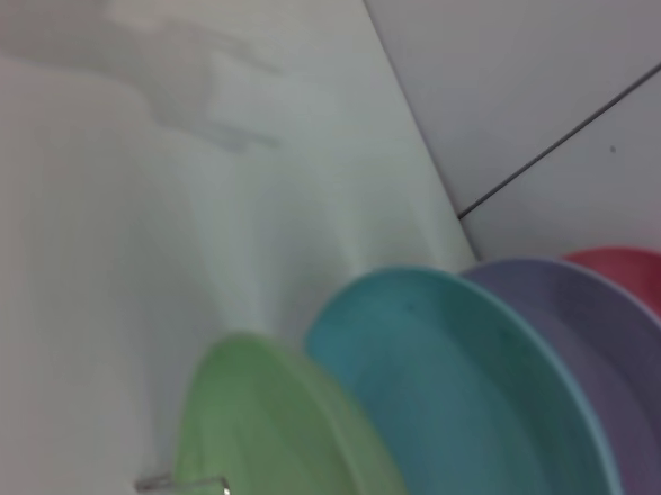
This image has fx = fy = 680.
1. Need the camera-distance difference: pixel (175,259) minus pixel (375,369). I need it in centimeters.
roughly 5.7 cm
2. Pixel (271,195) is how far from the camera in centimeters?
roughly 45.8 cm
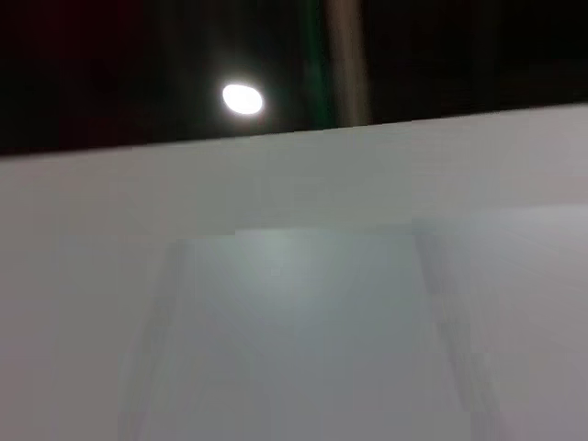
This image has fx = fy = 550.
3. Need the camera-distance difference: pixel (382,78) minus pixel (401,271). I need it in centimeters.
roughly 119.7 cm
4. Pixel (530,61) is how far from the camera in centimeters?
roughly 181.3 cm
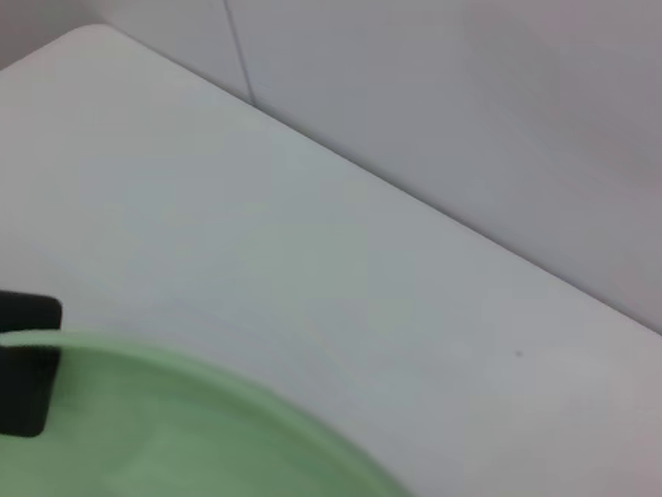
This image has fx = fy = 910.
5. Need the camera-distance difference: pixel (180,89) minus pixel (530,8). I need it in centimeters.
roughly 28.5 cm
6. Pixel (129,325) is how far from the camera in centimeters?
roughly 50.4 cm
